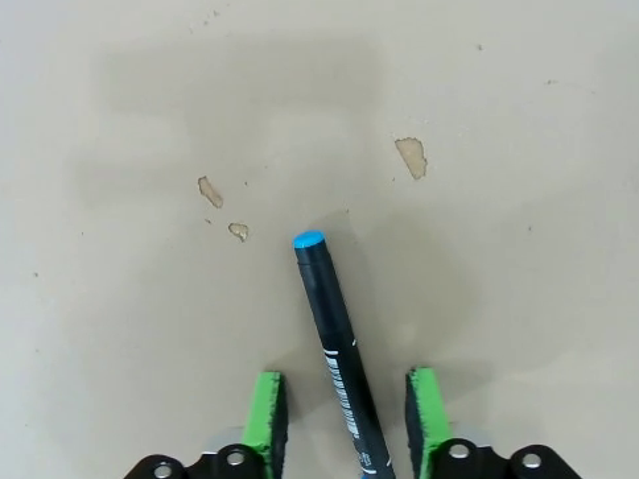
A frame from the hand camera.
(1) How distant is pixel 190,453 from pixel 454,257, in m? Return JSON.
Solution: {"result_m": 0.119}
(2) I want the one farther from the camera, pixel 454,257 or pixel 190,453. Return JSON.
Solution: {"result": "pixel 190,453"}
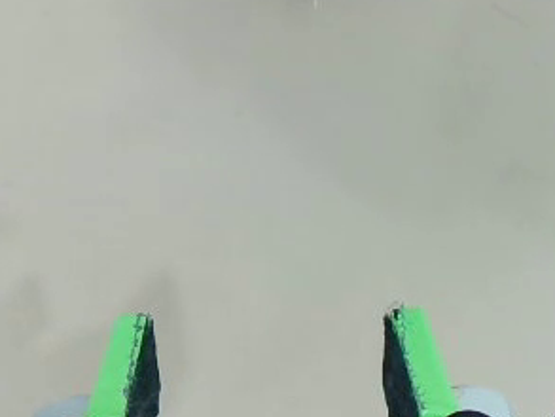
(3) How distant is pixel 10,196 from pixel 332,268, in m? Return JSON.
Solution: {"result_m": 0.156}
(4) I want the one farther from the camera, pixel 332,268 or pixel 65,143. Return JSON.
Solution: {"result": "pixel 332,268"}
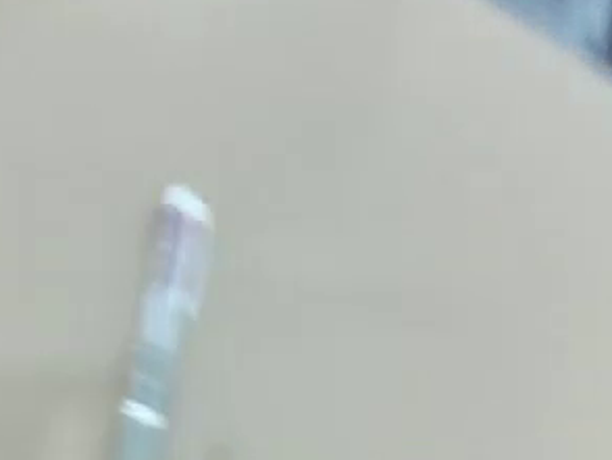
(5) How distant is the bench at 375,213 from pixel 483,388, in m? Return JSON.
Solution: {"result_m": 0.094}
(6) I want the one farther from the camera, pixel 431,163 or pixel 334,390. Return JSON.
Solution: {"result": "pixel 431,163"}
